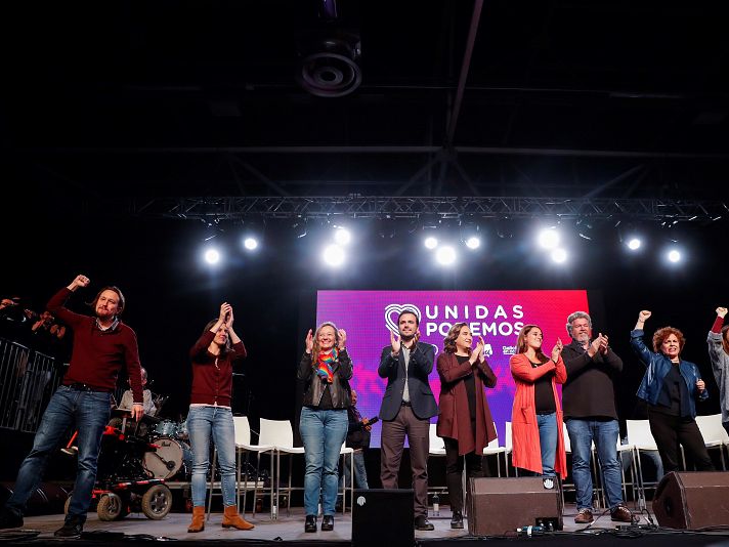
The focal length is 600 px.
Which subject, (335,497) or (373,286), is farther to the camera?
(373,286)

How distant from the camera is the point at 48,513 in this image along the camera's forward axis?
6274 millimetres

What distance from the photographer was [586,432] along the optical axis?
4400 millimetres

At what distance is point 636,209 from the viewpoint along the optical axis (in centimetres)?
856

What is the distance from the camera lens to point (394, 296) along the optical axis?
9.04 metres

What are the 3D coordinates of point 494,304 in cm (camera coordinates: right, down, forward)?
(194, 47, 893)

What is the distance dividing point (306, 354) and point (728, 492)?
2.83 meters

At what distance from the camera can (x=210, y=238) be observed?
343 inches

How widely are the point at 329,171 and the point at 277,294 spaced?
211 cm

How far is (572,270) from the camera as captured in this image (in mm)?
9509

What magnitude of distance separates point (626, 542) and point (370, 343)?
230 inches

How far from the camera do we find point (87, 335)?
392cm

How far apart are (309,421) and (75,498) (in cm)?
153

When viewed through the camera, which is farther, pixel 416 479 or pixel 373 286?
pixel 373 286

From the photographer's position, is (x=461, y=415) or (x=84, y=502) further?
(x=461, y=415)

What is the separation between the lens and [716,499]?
345 centimetres

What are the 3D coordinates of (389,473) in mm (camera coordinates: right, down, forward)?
(180, 1428, 4271)

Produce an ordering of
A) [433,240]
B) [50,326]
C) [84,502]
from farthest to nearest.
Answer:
[433,240], [50,326], [84,502]

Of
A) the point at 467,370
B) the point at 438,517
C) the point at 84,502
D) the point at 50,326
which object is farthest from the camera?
the point at 50,326

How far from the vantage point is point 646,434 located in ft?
22.4

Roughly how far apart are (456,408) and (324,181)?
5533 mm

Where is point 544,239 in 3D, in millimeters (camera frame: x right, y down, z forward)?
(2623, -501, 8694)

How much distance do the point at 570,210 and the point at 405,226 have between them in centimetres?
231
